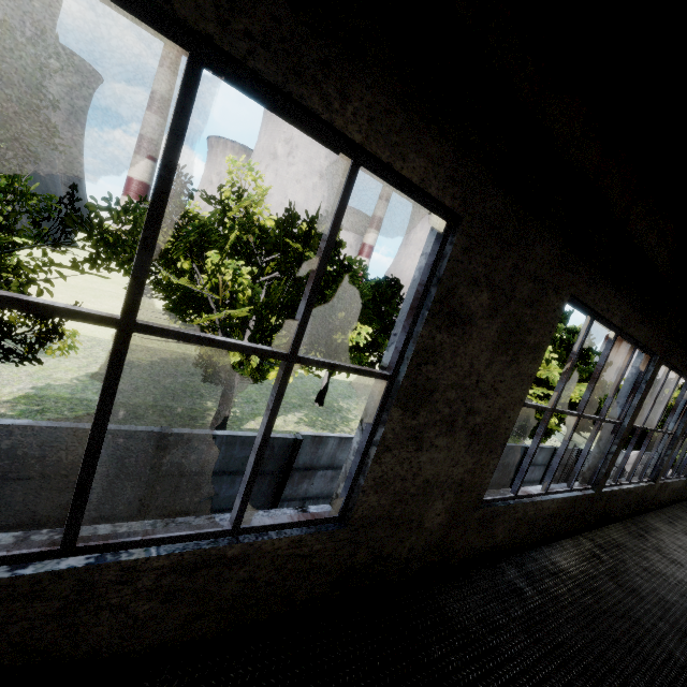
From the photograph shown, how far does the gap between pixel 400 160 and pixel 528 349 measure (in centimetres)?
244

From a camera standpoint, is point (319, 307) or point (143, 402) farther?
point (143, 402)

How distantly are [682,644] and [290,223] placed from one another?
12.7m

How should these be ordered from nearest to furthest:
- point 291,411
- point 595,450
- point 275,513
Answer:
point 275,513 < point 595,450 < point 291,411

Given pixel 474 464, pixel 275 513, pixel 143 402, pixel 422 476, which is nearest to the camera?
pixel 275 513

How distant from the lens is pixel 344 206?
6.87ft

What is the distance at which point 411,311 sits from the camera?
269cm

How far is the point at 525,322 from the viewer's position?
3389mm

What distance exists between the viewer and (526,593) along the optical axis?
4.30m

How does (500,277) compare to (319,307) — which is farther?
(319,307)

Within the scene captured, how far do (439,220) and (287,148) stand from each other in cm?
7653

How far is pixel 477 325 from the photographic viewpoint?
3002mm

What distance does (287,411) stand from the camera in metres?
19.8

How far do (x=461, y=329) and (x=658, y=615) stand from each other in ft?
18.1

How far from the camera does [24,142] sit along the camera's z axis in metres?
7.96

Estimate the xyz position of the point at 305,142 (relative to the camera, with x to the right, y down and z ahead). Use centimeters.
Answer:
(-755, -3988, 6806)

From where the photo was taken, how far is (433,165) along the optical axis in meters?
2.27

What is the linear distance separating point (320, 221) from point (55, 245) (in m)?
8.01

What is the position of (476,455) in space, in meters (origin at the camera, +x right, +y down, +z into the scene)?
(1.40, 1.19, 3.63)

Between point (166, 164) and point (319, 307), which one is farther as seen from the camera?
point (319, 307)

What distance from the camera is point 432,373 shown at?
2869 millimetres

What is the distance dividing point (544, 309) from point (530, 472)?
15528 millimetres

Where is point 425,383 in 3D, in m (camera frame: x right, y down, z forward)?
(0.68, 0.34, 2.87)
